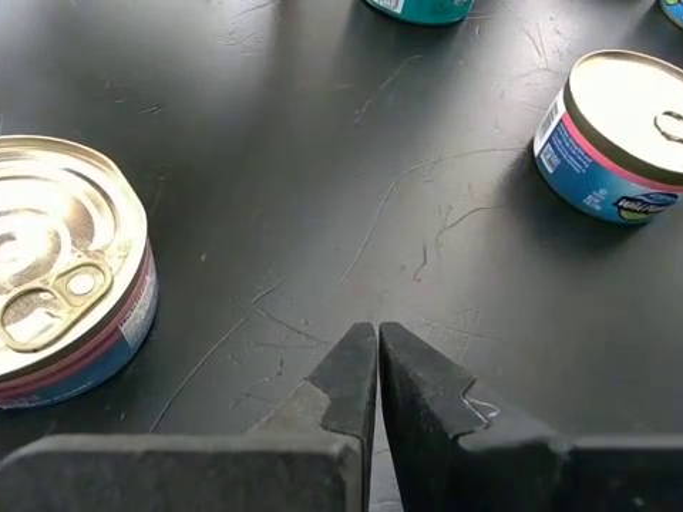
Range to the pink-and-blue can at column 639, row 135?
I'd estimate 0.209 metres.
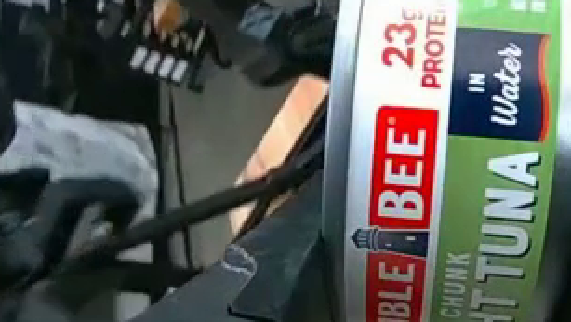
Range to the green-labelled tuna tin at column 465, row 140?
I'd estimate 0.077 metres.
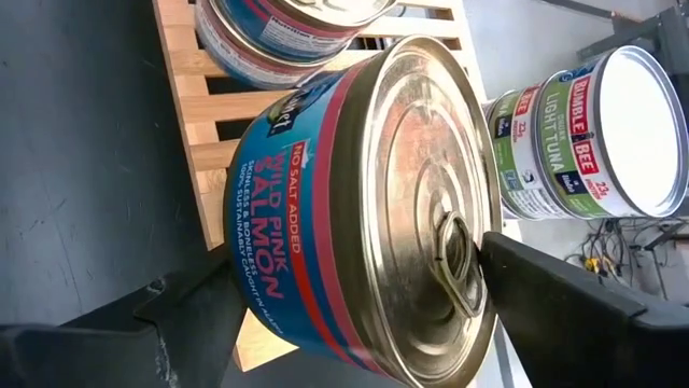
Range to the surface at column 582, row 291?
I'd estimate 0.069 metres.
